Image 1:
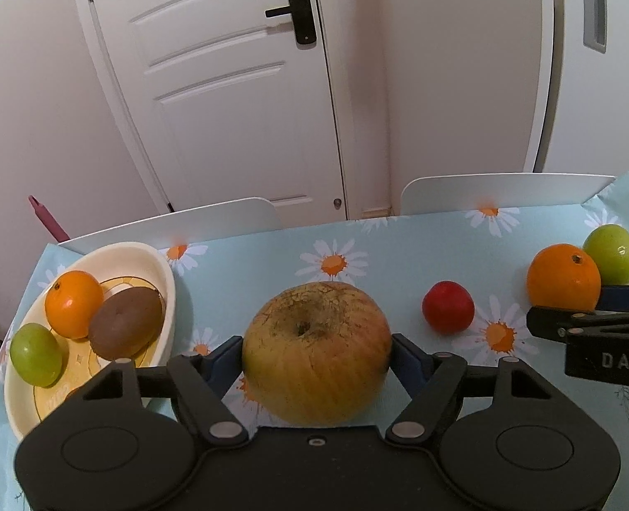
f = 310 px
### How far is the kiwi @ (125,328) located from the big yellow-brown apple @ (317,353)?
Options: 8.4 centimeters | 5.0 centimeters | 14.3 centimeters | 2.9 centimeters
14.3 centimeters

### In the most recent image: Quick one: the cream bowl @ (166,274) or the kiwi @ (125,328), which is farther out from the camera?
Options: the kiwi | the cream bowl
the cream bowl

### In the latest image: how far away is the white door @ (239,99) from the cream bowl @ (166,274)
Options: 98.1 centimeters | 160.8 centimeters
98.1 centimeters

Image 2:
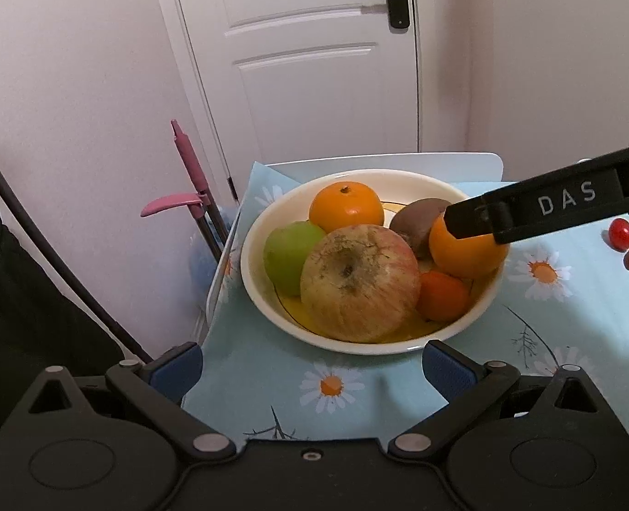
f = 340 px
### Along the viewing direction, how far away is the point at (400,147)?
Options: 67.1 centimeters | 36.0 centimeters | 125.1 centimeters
125.1 centimeters

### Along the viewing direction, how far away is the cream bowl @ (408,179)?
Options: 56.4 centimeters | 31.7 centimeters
31.7 centimeters

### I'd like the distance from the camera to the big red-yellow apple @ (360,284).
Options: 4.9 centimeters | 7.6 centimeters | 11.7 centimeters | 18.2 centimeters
18.2 centimeters

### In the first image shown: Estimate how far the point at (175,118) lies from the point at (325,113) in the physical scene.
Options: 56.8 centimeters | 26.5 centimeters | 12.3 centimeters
56.8 centimeters

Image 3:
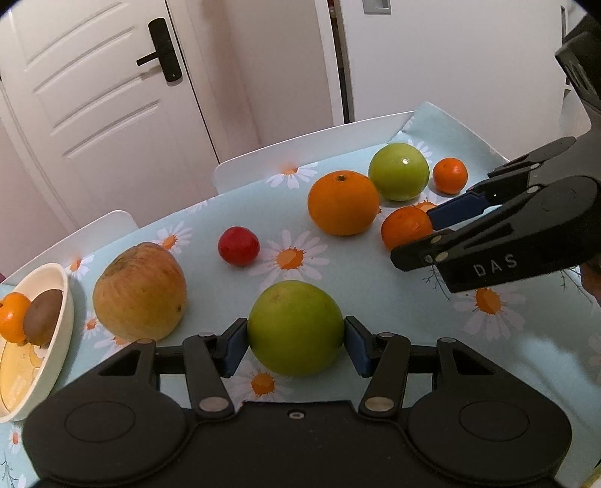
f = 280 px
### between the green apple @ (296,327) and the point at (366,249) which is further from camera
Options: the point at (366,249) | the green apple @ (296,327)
the point at (366,249)

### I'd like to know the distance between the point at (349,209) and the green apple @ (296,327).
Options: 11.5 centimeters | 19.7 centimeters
11.5 centimeters

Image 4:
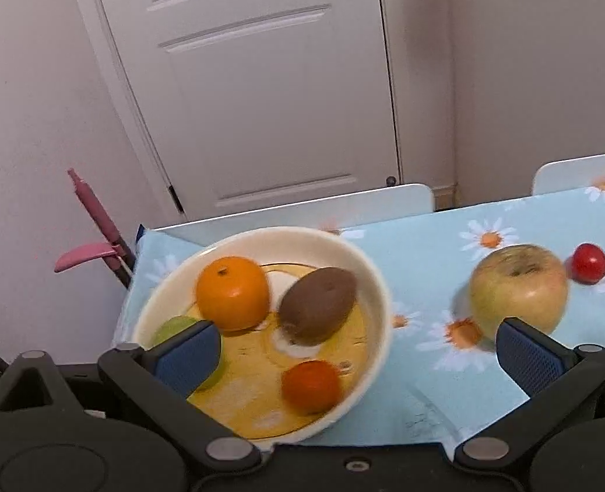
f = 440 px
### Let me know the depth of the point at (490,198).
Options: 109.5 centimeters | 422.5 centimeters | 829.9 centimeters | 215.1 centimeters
109.5 centimeters

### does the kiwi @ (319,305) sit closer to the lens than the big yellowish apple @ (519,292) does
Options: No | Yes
No

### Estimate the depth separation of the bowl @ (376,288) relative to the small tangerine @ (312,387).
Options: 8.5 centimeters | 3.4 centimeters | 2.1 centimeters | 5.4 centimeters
5.4 centimeters

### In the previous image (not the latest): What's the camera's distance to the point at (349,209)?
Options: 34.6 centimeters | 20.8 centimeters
20.8 centimeters

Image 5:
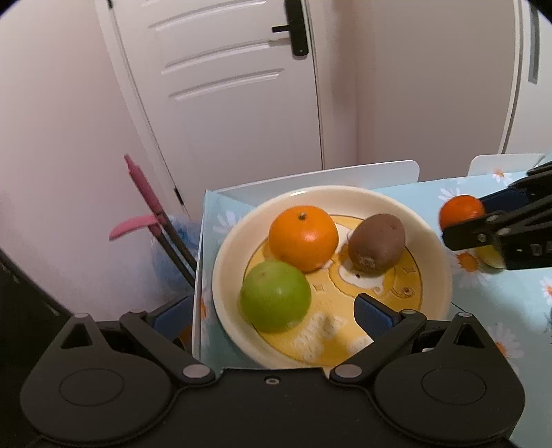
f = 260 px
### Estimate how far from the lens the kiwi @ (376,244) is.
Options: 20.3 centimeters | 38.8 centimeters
20.3 centimeters

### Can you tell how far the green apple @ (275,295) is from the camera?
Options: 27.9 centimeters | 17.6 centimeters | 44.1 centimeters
17.6 centimeters

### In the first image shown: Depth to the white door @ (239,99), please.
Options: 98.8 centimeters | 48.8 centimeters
98.8 centimeters

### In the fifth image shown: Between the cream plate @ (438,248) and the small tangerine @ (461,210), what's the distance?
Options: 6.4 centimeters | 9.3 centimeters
6.4 centimeters

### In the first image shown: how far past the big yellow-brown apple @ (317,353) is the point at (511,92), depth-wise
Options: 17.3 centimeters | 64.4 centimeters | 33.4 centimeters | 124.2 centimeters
17.3 centimeters

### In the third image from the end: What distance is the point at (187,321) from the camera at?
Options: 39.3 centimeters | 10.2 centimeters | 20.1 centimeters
20.1 centimeters

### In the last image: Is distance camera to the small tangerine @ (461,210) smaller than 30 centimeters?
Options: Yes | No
Yes

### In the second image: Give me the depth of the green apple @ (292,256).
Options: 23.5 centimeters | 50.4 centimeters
23.5 centimeters

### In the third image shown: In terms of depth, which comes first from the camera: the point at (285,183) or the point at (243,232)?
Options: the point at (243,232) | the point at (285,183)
the point at (243,232)

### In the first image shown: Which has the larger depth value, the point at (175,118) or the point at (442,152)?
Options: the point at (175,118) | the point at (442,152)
the point at (175,118)

